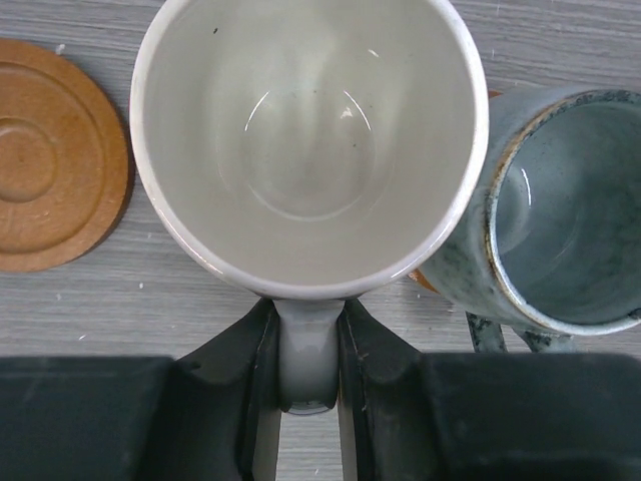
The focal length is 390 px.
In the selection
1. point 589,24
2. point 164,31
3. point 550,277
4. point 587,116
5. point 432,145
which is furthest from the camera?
point 589,24

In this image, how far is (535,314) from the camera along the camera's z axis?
0.13 m

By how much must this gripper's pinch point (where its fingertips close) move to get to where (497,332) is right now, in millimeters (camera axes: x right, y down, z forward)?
(90, 24, 40)

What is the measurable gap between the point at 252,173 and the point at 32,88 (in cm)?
12.2

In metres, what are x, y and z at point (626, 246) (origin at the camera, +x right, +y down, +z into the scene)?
(0.121, 0.000, 0.151)

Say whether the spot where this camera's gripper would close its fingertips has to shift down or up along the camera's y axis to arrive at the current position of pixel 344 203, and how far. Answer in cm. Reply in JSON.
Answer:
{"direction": "up", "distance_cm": 3.5}

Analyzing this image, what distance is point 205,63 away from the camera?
0.364 feet

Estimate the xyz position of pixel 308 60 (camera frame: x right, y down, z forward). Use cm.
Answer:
(-0.2, -6.3, 13.4)

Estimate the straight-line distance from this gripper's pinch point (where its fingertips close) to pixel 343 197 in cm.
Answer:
4.1

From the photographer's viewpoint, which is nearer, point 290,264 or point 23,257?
point 290,264

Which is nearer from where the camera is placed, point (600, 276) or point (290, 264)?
point (290, 264)

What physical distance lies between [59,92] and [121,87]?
0.03 meters

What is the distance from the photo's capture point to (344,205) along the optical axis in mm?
160

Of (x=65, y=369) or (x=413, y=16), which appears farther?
(x=413, y=16)

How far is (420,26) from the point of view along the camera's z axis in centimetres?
10.2

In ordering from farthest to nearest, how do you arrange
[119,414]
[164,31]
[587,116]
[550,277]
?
1. [550,277]
2. [587,116]
3. [164,31]
4. [119,414]

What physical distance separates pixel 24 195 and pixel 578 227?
0.27 metres

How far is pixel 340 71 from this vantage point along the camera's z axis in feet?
0.45

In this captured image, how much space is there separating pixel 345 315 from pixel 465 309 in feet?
0.25

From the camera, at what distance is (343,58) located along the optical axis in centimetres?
13.0

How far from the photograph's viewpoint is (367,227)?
129 mm

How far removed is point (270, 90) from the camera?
5.74 inches

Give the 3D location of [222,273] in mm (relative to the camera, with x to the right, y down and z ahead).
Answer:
(-21, 6, 91)

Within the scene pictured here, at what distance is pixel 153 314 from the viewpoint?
0.21 meters

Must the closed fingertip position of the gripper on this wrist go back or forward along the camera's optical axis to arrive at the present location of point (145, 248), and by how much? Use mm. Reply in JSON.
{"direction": "forward", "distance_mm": 58}

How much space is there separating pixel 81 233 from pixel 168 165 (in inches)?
4.86

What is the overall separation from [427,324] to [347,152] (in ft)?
0.39
